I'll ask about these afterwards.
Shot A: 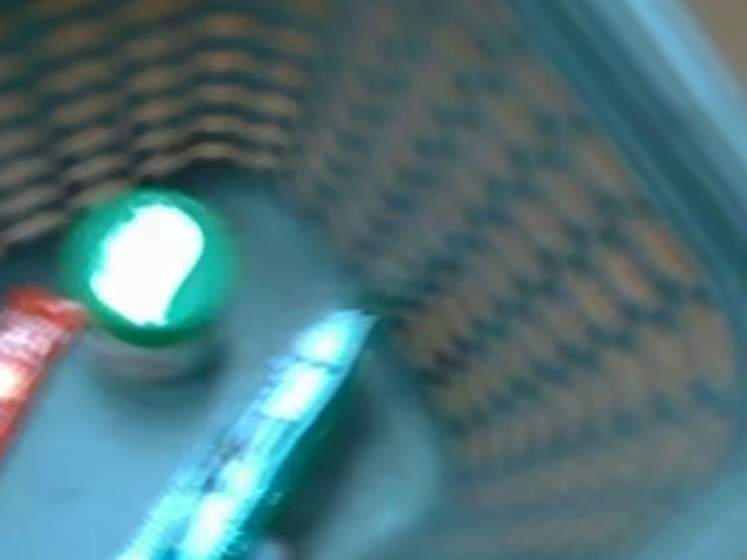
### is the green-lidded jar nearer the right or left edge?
left

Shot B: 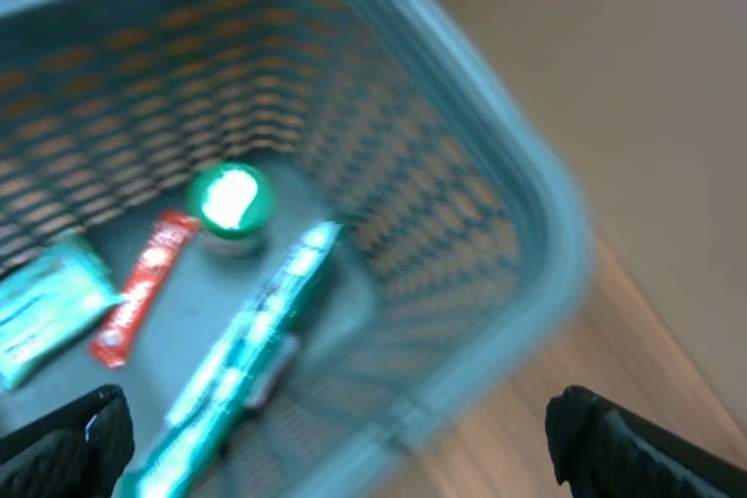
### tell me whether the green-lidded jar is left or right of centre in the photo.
left

